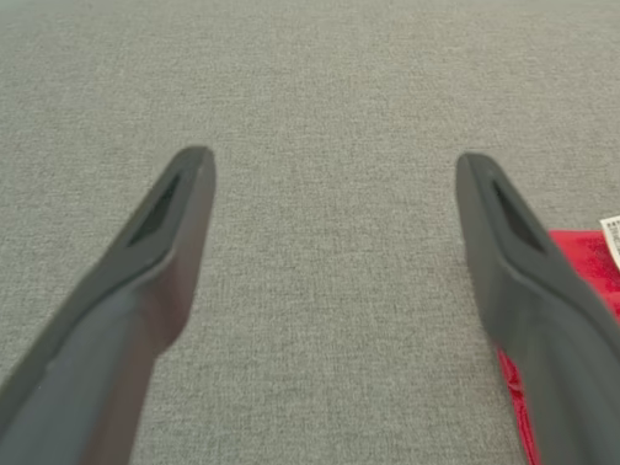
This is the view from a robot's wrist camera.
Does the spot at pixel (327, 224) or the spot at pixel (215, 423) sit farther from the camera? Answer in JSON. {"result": "spot at pixel (327, 224)"}
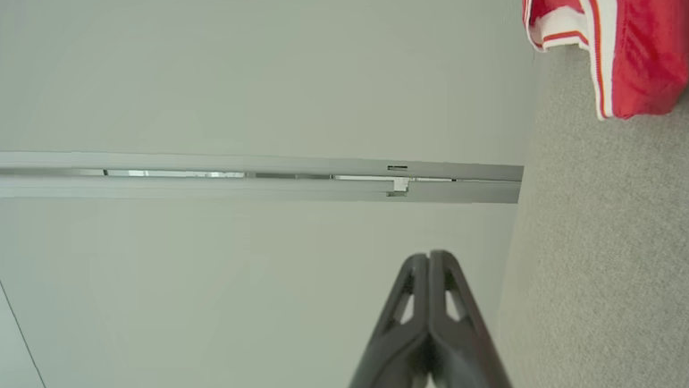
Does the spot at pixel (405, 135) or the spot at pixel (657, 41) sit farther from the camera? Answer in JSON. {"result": "spot at pixel (405, 135)"}
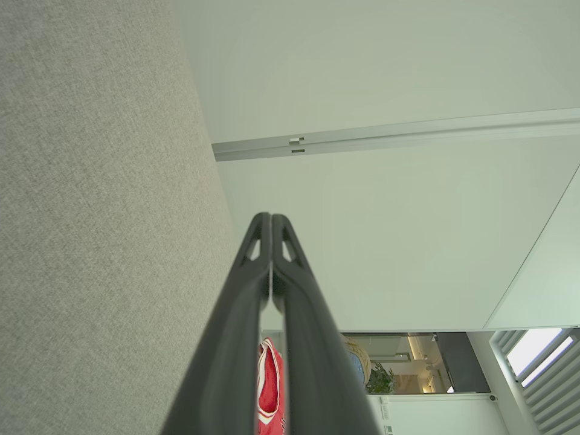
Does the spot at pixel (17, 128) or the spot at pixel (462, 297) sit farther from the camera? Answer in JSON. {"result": "spot at pixel (462, 297)"}
